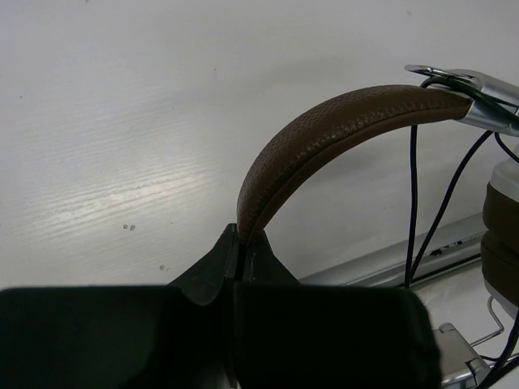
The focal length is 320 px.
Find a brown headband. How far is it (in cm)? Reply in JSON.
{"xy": [352, 117], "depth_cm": 10.2}
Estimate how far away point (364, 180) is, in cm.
27.7
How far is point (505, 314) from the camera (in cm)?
28.9
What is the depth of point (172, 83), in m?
0.25
